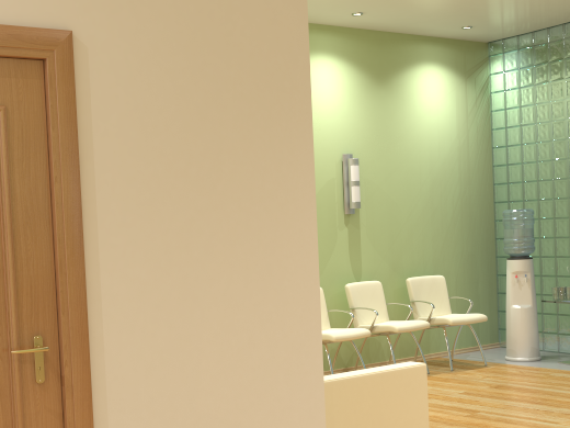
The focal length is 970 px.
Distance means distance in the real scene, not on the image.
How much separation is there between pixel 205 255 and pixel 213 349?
345mm

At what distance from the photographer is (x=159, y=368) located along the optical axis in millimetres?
3357

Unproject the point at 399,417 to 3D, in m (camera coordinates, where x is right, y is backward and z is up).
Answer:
(0.55, -4.69, -0.98)

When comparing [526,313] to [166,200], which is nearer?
[166,200]

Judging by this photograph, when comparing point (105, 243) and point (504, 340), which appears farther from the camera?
point (504, 340)

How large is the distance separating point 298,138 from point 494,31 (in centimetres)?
702

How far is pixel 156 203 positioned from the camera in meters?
3.38

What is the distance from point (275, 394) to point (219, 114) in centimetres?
107

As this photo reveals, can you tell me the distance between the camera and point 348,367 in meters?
9.47

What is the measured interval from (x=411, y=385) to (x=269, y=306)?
1.36 m

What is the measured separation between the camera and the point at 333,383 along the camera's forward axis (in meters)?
4.44

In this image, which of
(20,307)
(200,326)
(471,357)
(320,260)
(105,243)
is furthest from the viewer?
(471,357)

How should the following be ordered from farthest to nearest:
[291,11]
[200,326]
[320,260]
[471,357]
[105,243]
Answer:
[471,357] → [320,260] → [291,11] → [200,326] → [105,243]

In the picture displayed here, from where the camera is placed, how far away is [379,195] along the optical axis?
9820mm

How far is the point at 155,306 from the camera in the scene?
3.36 m

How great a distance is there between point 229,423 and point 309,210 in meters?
0.88

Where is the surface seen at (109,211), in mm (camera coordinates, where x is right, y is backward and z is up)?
(-594, -3258, 9)

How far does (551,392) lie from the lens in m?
7.99

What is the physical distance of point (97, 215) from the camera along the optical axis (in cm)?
323

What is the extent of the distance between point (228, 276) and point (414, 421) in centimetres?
166

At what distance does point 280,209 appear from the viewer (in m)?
3.73

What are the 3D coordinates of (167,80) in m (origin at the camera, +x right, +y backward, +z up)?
(-0.41, -3.43, 0.47)

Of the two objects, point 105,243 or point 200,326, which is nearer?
point 105,243
